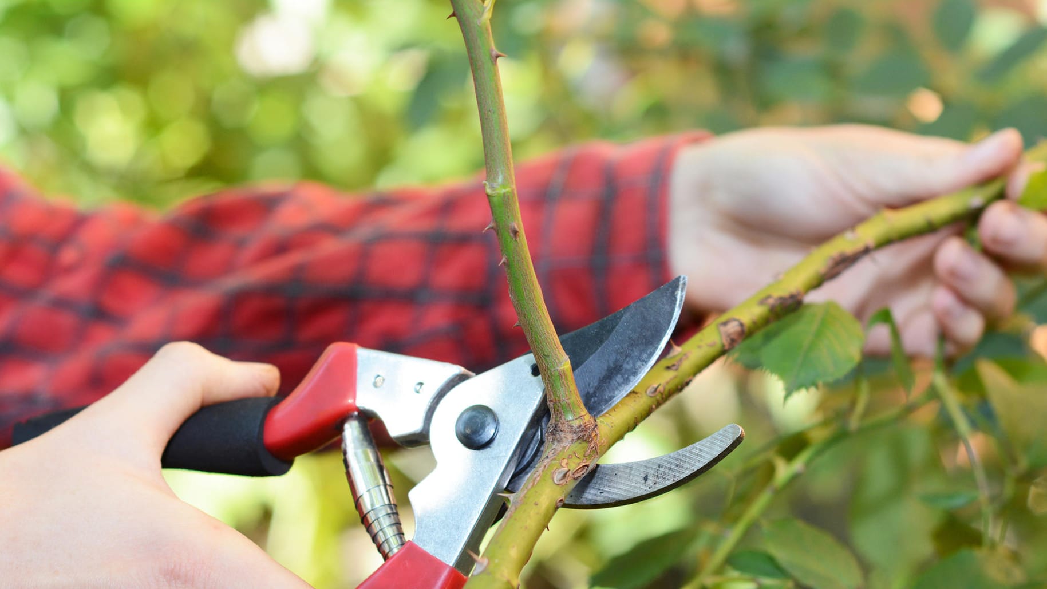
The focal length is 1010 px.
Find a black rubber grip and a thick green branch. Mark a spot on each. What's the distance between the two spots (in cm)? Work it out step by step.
Black rubber grip: pixel (200, 438), depth ≈ 26.2 cm
Thick green branch: pixel (787, 296), depth ≈ 27.0 cm
Offset across the image ≈ 15.9 cm
Depth offset = 27.0 − 26.2 = 0.8 cm
Straight-line distance = √(offset across the image² + depth offset²) = √(15.9² + 0.8²) = 15.9 cm
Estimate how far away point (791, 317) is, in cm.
27.6
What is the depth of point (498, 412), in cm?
25.0
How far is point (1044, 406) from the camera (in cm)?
29.2
